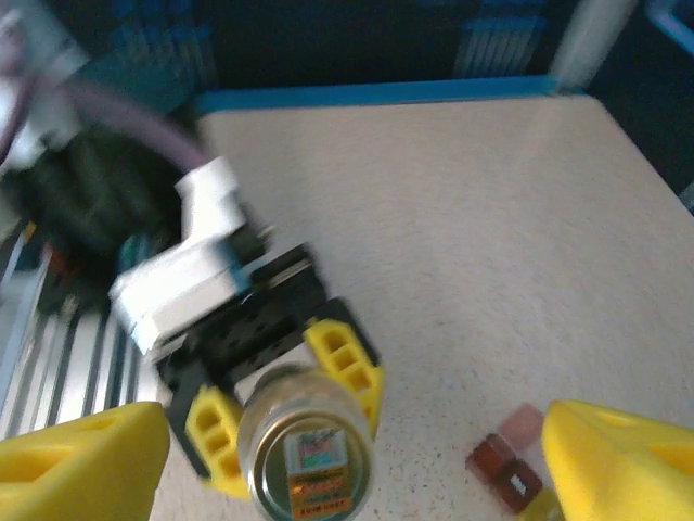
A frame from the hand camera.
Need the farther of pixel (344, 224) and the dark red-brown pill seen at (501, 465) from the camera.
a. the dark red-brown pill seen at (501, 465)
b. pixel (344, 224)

b.

